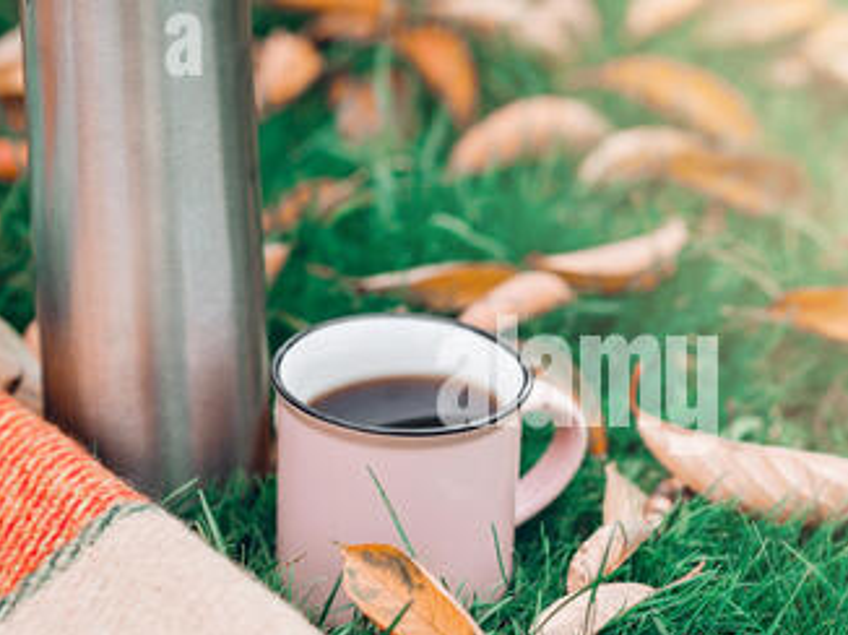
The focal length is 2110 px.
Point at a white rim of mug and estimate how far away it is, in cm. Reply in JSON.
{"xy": [401, 430], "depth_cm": 66.7}
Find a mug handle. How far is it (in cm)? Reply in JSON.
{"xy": [555, 454], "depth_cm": 75.2}
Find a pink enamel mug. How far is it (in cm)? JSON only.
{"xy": [412, 464], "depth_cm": 67.3}
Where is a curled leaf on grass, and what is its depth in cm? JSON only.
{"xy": [807, 485], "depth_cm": 75.8}
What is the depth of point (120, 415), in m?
0.73
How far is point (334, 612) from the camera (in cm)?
69.4
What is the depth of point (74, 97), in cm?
68.6
